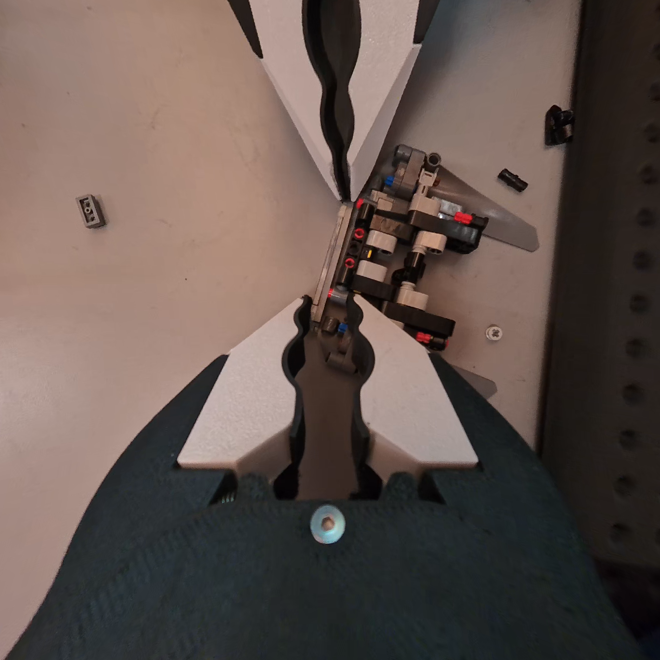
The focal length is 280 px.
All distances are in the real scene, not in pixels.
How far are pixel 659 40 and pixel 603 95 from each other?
0.034 meters

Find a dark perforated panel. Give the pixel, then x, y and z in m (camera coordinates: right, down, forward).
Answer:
(631,282), at (0.147, -0.023, 0.138)

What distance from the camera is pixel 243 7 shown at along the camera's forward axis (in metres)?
0.099

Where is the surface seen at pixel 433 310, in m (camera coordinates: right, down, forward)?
(0.058, -0.011, 0.158)

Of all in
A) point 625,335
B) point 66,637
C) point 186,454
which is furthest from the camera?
point 625,335

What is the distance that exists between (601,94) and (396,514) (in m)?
0.228

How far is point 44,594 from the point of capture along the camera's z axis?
14.6 cm

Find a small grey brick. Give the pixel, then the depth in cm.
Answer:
(90, 211), 14.8 cm

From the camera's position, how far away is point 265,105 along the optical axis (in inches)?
6.20

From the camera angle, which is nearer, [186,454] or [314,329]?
[186,454]

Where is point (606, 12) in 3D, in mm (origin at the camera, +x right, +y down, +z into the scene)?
(150, -172, 152)

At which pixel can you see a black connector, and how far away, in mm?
[558,125], 157 mm

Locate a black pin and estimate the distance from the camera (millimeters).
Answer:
(513, 180), 156 millimeters

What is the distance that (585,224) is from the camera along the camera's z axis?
14.8 cm

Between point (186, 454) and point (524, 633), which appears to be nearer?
point (524, 633)

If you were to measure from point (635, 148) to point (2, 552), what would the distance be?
14.94 inches

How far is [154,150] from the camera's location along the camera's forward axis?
0.155 m

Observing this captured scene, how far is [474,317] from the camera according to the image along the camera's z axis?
158 mm

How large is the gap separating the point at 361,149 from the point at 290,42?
0.044 metres

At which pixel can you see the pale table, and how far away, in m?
(175,136), 0.155 m

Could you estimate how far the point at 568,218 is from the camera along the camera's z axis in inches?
6.08

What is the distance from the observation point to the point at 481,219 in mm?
143
